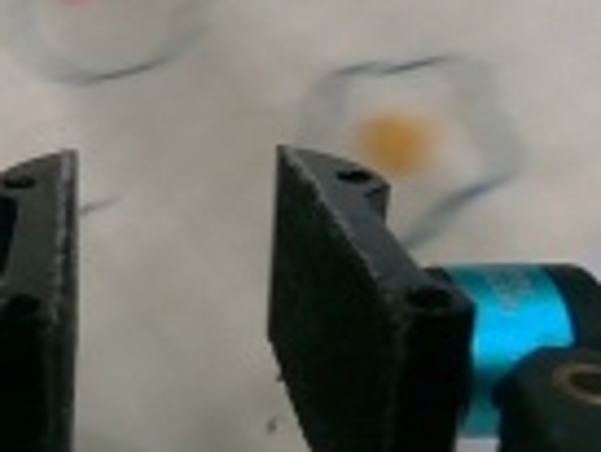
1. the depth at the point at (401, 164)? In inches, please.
6.7 inches
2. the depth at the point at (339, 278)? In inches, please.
3.5 inches
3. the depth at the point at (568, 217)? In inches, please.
6.7 inches
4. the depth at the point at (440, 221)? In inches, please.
6.5 inches
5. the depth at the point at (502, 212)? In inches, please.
6.6 inches
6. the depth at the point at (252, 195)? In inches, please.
6.5 inches
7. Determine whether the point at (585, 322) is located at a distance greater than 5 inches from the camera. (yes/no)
no
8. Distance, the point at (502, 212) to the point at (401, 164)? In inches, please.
0.7 inches
